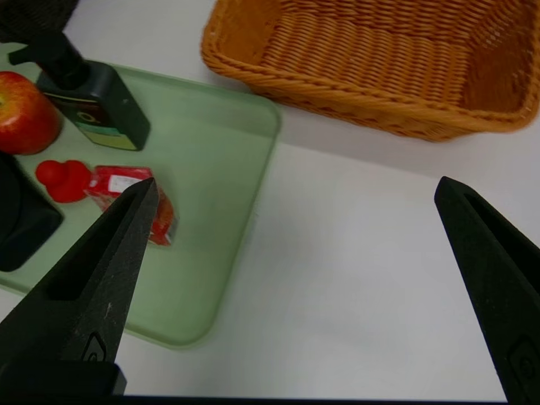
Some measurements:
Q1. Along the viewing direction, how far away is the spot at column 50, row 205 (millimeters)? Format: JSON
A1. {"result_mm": 361}

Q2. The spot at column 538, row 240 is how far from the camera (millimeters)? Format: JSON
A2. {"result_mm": 343}

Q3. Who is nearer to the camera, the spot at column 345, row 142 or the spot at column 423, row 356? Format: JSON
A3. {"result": "spot at column 423, row 356"}

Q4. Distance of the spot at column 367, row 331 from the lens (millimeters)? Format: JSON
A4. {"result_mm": 321}

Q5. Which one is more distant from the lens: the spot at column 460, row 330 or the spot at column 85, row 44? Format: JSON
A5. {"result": "spot at column 85, row 44"}

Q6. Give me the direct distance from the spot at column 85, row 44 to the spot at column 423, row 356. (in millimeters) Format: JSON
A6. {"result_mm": 509}

